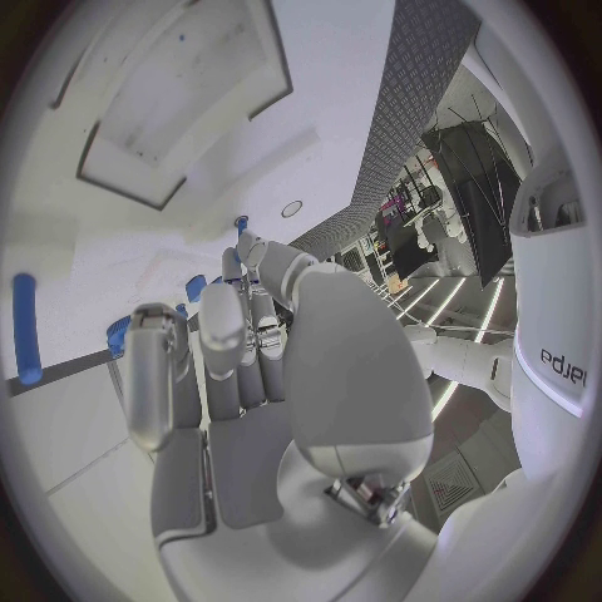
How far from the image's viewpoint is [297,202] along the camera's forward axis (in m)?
0.149

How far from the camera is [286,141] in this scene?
0.081 meters

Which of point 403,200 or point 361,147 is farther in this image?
point 403,200

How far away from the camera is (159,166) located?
0.042 m

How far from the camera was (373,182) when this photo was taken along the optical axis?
0.206m

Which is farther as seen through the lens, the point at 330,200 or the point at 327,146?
the point at 330,200

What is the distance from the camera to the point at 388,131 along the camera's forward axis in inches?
4.49

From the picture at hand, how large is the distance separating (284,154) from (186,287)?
0.483ft

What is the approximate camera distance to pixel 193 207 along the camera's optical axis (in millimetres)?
88

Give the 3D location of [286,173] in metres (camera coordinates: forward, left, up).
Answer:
(0.107, 0.006, 0.071)

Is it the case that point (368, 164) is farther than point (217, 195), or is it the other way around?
point (368, 164)

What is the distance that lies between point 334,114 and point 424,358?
0.495 metres

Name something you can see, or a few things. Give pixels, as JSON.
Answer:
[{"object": "blue peg", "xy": [25, 329]}]

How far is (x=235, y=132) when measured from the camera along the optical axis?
6.0 centimetres

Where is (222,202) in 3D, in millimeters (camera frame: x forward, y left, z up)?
(99, 48, 51)

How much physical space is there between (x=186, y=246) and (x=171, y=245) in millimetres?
13

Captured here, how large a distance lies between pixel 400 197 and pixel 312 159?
255.0 cm

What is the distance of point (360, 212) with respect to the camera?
0.303 metres
